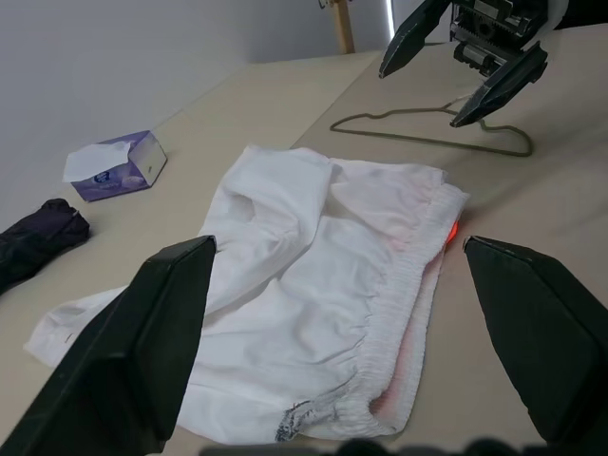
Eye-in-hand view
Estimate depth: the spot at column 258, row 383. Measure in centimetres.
That's 25.6 centimetres.
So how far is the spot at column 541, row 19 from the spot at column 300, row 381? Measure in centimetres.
It's about 29.4 centimetres.
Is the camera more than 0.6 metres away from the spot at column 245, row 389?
No
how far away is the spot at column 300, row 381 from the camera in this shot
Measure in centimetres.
Somewhere near 24.9 centimetres.
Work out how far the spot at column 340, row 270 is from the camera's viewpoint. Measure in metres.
The spot at column 340, row 270 sits about 0.322 metres away.
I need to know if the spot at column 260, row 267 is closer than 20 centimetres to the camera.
No
